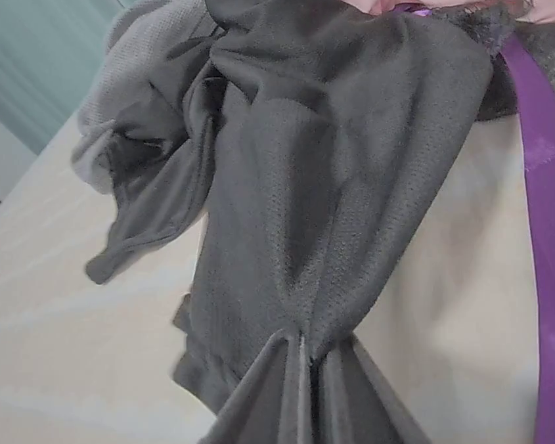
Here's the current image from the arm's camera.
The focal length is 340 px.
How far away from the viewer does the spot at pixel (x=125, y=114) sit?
Roughly 28.9 centimetres
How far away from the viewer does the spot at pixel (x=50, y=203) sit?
Roughly 48.9 centimetres
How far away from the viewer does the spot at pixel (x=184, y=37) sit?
Roughly 28.2 centimetres
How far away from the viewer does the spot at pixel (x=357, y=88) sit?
Roughly 14.3 centimetres
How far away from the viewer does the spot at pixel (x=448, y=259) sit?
Roughly 10.3 centimetres
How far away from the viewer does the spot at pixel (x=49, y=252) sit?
Roughly 34.4 centimetres
